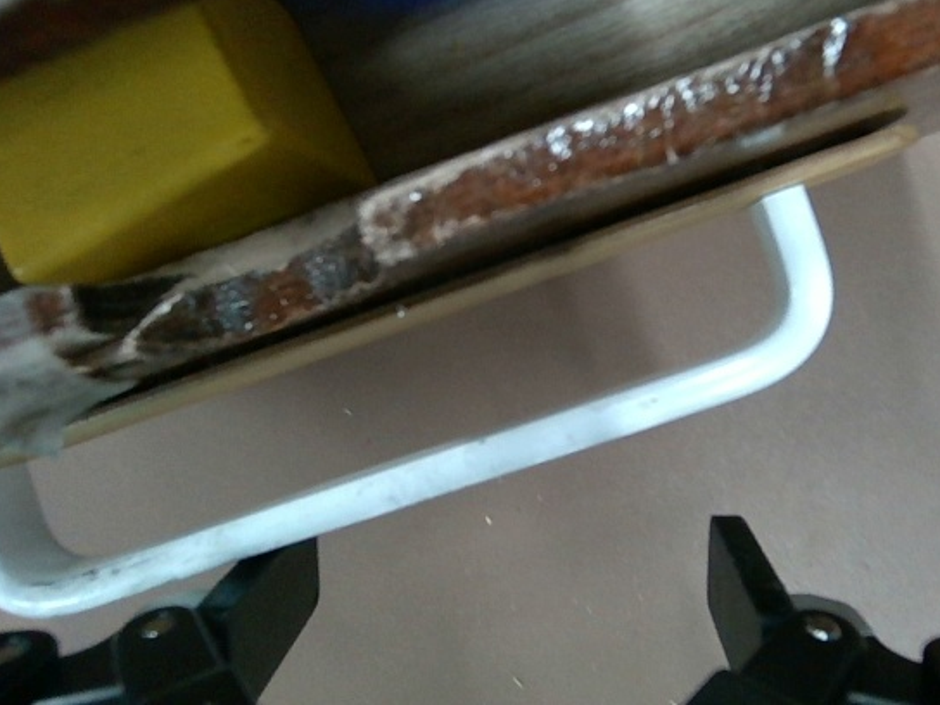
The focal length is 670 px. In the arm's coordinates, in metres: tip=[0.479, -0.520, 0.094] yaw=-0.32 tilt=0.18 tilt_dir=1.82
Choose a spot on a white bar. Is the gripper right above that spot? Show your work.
White bar: at (42, 579)
Going straight down, the gripper lands at: (554, 468)
Offset right in the image ~ -0.082 m
Offset up in the image ~ 0.008 m, after correcting for the viewing angle (in raw pixels, the point is below the landing spot)
Image right, in the arm's axes = (cos(yaw), sin(yaw)) = (cos(-0.32), sin(-0.32)) = (0.949, -0.315)
Image up, in the arm's axes = (-sin(yaw), cos(yaw)) = (0.315, 0.949)
Move = offset right * image right + offset up * image up = -0.082 * (0.949, -0.315) + 0.008 * (0.315, 0.949) = (-0.075, 0.033) m
New position = tip + move = (0.479, -0.520) + (-0.075, 0.033) = (0.404, -0.487) m
Length of the move = sqrt((-0.075)**2 + 0.033**2) = 0.082 m
Lined up (within 0.02 m)? 0.082 >= 0.02, so no
